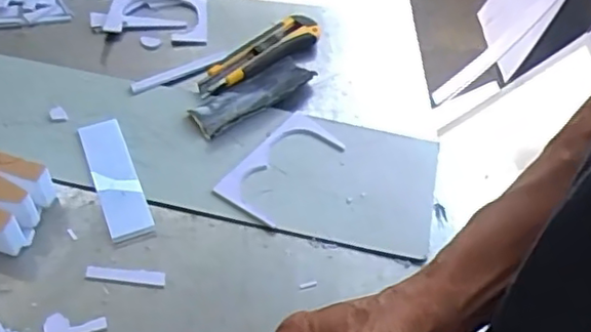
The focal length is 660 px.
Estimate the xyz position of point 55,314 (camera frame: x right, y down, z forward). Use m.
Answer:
(-0.193, 0.119, 0.525)

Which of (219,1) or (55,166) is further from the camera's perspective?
(219,1)

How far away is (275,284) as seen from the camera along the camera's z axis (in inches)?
22.07

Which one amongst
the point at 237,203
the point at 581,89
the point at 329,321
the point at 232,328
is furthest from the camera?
the point at 581,89

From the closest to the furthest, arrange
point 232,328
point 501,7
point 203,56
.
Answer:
point 232,328 < point 203,56 < point 501,7

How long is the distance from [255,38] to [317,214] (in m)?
0.23

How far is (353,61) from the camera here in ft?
3.40

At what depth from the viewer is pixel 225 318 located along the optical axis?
1.772 ft

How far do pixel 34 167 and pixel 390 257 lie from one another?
1.045 ft

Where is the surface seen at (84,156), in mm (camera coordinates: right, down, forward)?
(-199, -9, 619)

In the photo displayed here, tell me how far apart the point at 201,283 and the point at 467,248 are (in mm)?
246

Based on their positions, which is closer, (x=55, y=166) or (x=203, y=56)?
(x=55, y=166)

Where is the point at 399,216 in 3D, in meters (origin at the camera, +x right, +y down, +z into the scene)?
(0.095, 0.046, 0.605)

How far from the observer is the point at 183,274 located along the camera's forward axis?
0.56 metres

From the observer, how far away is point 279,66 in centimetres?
71.4

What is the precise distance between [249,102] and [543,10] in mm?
1181

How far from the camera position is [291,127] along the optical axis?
2.171ft

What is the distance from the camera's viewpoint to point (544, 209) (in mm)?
393

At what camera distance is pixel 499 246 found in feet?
1.29

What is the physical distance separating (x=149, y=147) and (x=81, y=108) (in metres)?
0.09

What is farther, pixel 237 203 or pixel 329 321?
pixel 237 203

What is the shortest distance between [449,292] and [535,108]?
1198 mm

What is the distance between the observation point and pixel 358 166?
0.64 meters
